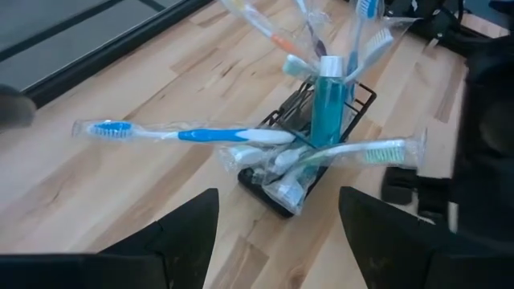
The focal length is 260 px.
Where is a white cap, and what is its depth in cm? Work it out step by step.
Position in the image: (331, 65)
Opposite edges: (320, 66), (342, 66)
Apparent span = 342 - 320 = 22 px
Actual span ~ 2.2 cm
Distance = focal length * actual span / apparent span = 260 * 2.2 / 22 = 26.0 cm
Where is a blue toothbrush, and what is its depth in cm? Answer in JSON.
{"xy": [104, 129], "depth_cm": 18.7}
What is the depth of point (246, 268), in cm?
28.0
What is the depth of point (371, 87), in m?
0.451
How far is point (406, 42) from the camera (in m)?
0.533
